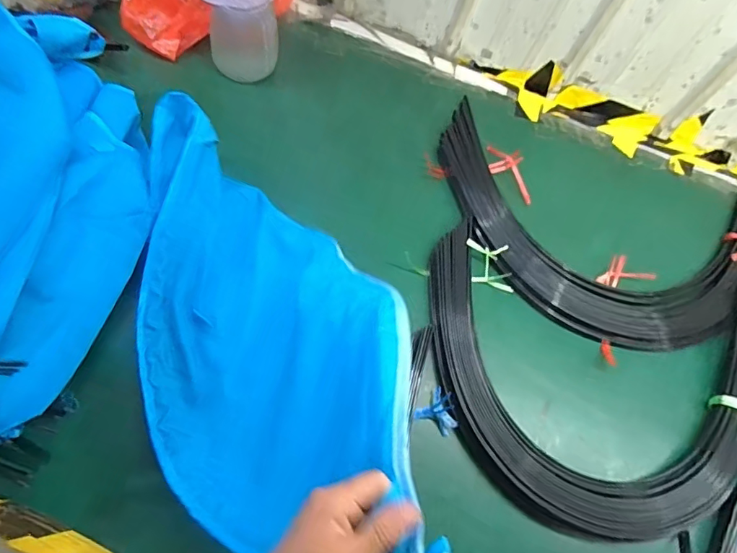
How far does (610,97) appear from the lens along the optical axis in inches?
36.44

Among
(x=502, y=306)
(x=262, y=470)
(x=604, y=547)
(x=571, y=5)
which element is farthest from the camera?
(x=571, y=5)

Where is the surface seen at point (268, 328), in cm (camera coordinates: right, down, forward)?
(-12.8, 6.6, 57.9)

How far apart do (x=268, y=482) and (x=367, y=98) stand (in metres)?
0.69

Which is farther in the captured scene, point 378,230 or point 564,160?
point 564,160

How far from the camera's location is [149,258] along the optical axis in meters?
0.62

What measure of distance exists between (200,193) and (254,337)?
22.2 cm

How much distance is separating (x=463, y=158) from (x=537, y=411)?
1.405 ft

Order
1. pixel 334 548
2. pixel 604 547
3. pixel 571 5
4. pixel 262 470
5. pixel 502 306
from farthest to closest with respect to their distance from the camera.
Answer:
pixel 571 5, pixel 502 306, pixel 604 547, pixel 262 470, pixel 334 548

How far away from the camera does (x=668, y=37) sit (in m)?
0.82

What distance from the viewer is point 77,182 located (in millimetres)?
585

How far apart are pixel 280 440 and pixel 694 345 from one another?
2.122ft

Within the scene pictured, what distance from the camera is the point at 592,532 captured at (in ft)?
1.99

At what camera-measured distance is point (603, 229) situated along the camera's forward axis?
839 millimetres

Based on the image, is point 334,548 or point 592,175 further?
point 592,175

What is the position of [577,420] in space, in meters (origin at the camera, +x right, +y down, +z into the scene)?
(0.293, 0.206, 0.689)

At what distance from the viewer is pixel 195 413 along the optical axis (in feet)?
1.83

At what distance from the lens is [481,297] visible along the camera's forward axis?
737 millimetres

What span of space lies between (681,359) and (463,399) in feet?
1.15

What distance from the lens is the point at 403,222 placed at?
2.548 ft

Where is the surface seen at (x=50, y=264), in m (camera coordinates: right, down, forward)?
(-0.393, -0.015, 0.543)

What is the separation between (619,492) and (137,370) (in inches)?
25.91

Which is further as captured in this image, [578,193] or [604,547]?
[578,193]
